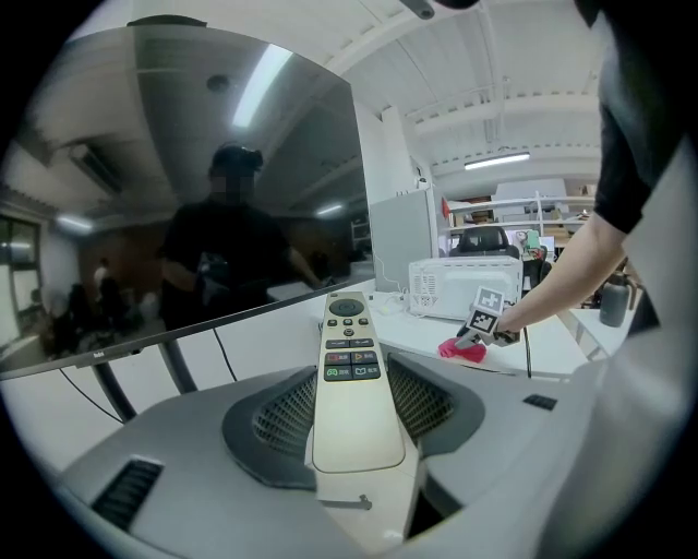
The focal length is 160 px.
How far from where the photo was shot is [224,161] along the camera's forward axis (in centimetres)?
20.0

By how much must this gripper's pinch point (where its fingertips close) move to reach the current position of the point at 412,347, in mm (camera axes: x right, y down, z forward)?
(204, 186, 403)

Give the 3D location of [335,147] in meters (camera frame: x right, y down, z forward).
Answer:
(-0.039, -0.340, 0.365)

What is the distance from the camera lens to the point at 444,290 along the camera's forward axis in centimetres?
63.3

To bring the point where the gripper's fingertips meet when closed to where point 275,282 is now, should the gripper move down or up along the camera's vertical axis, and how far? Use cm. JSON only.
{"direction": "up", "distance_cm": 4.5}

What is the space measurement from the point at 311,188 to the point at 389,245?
108.7 centimetres

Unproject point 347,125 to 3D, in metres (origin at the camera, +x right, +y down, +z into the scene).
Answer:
(-0.009, -0.459, 0.389)

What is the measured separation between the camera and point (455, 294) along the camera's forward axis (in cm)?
60.4

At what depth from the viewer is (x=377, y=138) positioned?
5.296 ft

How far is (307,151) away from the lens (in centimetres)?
31.0

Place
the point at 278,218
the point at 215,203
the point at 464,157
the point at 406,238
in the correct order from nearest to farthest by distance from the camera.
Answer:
the point at 215,203
the point at 278,218
the point at 406,238
the point at 464,157

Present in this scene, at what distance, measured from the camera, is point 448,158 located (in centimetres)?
277.8

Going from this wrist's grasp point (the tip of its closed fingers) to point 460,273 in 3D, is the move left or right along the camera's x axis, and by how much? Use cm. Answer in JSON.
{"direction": "right", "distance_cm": 42.4}

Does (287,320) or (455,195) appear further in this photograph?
(455,195)

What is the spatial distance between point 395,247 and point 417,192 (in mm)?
458

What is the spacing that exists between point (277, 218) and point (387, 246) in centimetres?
116.9

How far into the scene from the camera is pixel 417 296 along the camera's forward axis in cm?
72.1

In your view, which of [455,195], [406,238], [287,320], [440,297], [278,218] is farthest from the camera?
[455,195]

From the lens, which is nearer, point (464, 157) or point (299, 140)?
point (299, 140)

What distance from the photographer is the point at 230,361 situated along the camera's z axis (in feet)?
2.11

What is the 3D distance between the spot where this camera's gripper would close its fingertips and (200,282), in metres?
0.25

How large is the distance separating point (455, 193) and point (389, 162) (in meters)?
2.95

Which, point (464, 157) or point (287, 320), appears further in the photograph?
point (464, 157)

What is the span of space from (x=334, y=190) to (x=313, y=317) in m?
0.78

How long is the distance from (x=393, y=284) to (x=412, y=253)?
29.4 cm

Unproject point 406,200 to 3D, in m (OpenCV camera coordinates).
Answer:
(0.434, -0.599, 1.173)

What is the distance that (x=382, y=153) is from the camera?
1.67m
